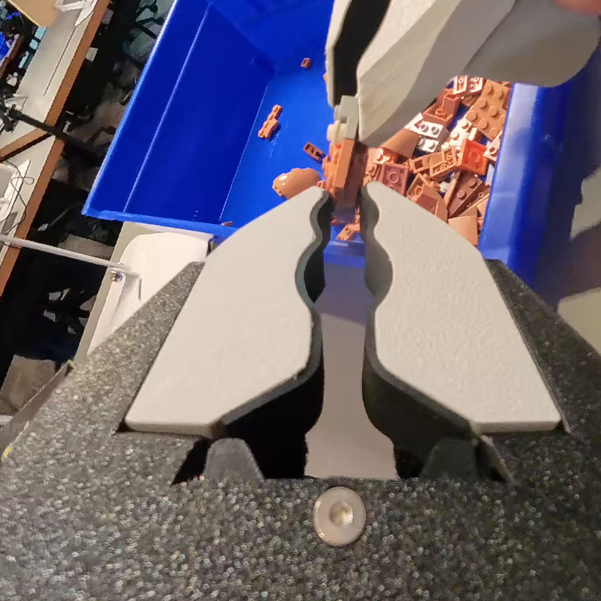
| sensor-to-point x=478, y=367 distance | 2.8 inches |
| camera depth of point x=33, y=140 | 61.7 inches |
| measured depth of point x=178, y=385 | 2.9 inches |
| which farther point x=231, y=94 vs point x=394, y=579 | Point x=231, y=94 |
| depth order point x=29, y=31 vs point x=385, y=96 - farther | Point x=29, y=31 |
